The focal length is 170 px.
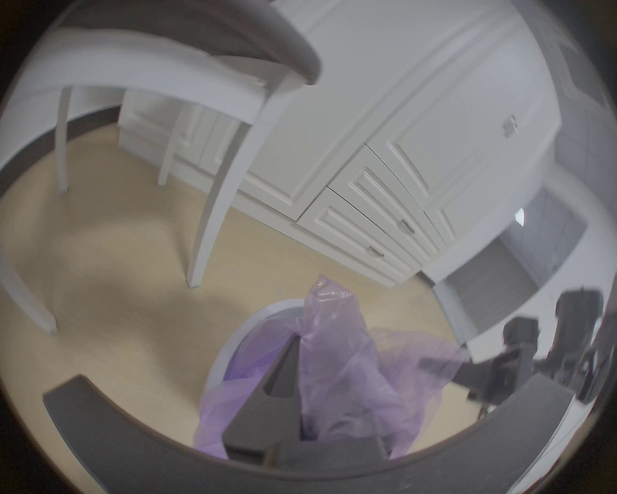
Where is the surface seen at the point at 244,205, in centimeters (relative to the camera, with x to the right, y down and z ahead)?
(-23.8, -15.8, 58.4)

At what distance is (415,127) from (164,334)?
0.827 m

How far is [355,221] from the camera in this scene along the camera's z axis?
0.636 meters

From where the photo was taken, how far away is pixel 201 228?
0.231 metres

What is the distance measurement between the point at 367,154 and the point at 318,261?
1.491 ft

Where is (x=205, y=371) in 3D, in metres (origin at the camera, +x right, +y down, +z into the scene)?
(-0.190, 0.228, 0.232)

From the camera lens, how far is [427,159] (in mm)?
463

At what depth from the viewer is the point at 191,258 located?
27.8 cm

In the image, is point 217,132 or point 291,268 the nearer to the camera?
point 217,132

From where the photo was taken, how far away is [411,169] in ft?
1.622

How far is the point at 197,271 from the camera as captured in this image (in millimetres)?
291

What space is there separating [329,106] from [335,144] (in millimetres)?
111

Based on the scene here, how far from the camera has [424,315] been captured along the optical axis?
116.8 centimetres

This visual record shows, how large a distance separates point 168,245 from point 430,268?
238.4 centimetres

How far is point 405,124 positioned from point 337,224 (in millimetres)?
423

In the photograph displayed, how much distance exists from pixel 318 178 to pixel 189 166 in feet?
1.459

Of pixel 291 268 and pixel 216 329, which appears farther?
pixel 291 268

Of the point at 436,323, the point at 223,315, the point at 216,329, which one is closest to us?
the point at 216,329

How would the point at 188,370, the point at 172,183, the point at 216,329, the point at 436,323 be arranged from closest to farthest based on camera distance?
the point at 188,370
the point at 216,329
the point at 172,183
the point at 436,323

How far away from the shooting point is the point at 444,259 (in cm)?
169.5

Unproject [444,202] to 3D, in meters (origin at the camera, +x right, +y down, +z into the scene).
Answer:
(0.586, -0.197, 0.580)

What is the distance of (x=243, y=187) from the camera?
1.728 feet
